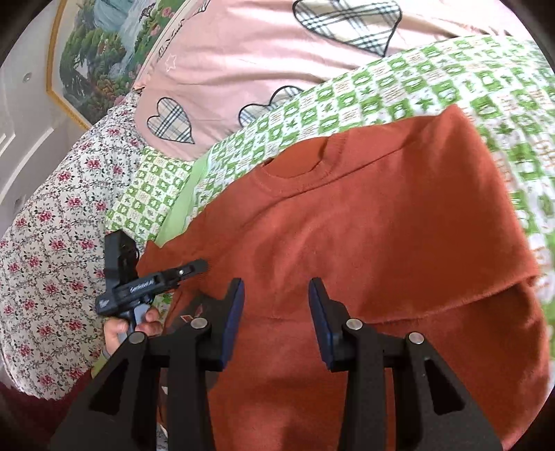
Of the surface at column 277, row 303 and the surface at column 261, row 111, the camera is closer to the surface at column 277, row 303.
Going straight from the surface at column 182, row 138 to the green-checked blanket near column 399, row 90 covers 64.2cm.
Checking the green-checked blanket near column 399, row 90 against the surface at column 294, row 399, the one with less depth is the surface at column 294, row 399.
The camera sees the surface at column 182, row 138 at a depth of 62.3cm.
Of the surface at column 455, row 212 and the surface at column 302, row 111, the more distant from the viewpoint is the surface at column 302, row 111.
